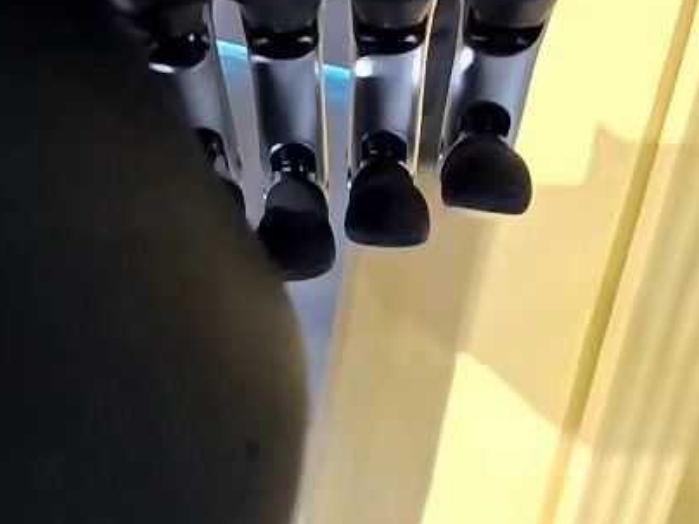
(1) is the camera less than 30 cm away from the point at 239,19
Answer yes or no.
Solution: Yes
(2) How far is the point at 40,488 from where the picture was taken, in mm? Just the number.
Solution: 44
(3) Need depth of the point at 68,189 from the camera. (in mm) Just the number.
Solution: 50
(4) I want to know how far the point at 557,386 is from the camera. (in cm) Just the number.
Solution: 17.8
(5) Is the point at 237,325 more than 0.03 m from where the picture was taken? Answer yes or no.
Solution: Yes
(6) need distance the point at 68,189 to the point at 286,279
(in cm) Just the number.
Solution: 6.1
